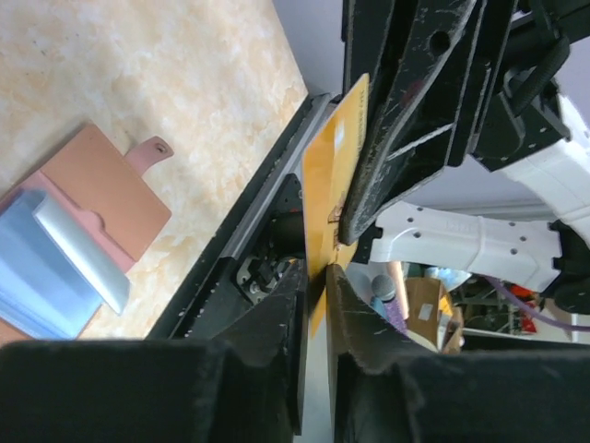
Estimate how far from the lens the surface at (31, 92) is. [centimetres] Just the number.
28.9

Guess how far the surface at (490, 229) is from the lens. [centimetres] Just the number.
42.4

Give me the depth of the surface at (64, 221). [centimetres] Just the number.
26.7

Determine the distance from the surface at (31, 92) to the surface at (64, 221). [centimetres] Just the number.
10.1

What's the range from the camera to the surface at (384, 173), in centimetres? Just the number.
15.9

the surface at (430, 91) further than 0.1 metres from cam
Yes.

